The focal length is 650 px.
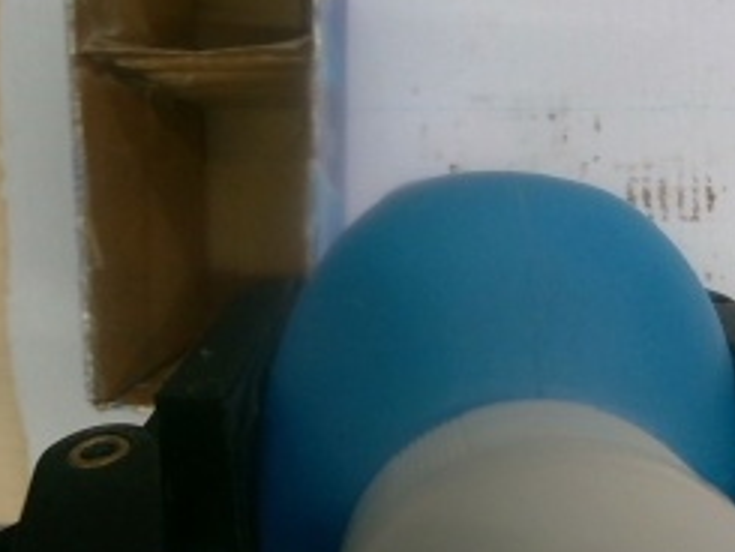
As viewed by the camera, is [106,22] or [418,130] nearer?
[106,22]

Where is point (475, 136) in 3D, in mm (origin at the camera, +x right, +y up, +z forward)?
(74, 95, 442)

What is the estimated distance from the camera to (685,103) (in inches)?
17.12

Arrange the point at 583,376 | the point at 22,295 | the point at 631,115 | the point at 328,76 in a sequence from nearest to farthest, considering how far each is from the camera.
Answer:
the point at 583,376
the point at 328,76
the point at 631,115
the point at 22,295

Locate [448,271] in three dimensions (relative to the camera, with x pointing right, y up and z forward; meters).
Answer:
(0.010, 0.001, 0.077)

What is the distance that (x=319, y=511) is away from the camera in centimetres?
7.3

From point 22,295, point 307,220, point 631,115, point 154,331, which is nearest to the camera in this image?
point 307,220

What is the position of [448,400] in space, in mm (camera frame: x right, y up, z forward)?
(9, -13, 70)

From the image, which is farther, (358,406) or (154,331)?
(154,331)

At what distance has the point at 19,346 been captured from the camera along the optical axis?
478 mm

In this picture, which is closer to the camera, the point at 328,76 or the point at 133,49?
the point at 133,49

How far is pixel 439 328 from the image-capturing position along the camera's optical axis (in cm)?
7.4

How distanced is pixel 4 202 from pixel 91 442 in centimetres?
46.0

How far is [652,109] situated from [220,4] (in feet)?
0.980

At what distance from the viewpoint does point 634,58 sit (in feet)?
1.420

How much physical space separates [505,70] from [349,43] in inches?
4.20

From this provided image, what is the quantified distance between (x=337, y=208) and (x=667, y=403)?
322 mm

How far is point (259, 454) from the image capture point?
0.262ft

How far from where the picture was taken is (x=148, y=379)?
0.349 m

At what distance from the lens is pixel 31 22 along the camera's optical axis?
0.451m

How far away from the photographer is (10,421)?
1.610 feet

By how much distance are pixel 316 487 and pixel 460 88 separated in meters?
0.401

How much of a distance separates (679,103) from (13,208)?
465 millimetres
